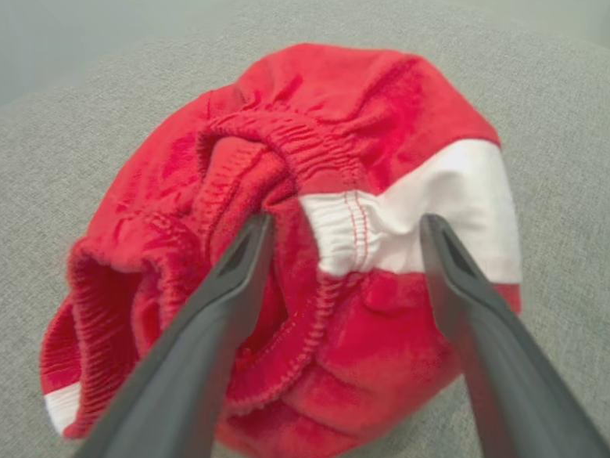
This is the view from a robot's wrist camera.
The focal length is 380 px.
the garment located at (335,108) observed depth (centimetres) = 11.1
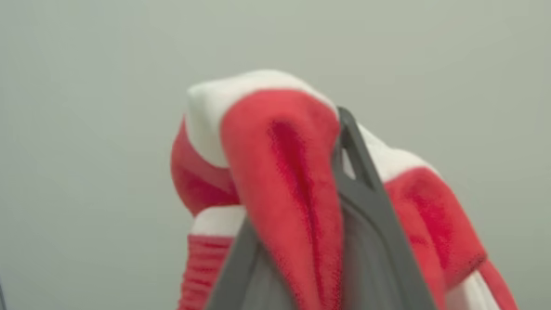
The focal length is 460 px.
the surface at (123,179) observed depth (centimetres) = 68.4
